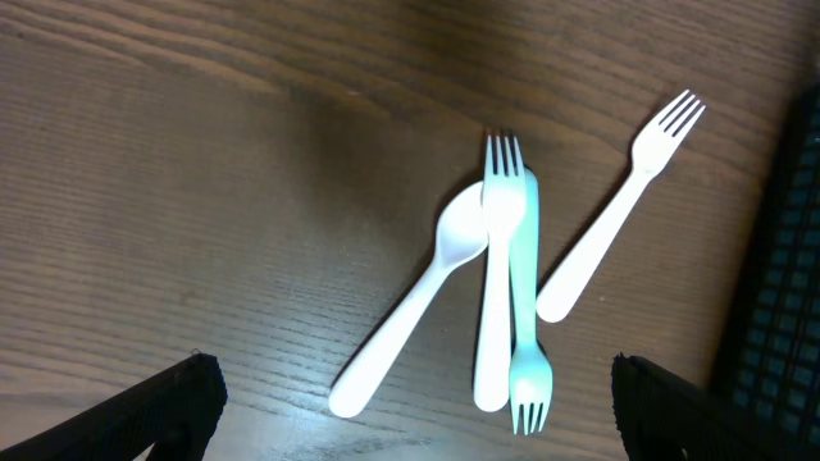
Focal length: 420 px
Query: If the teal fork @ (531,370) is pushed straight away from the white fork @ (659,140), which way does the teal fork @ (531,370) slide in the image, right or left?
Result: left
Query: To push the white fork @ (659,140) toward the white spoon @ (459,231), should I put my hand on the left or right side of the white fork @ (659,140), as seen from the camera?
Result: right
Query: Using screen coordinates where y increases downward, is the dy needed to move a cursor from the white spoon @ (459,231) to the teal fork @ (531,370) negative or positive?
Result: positive
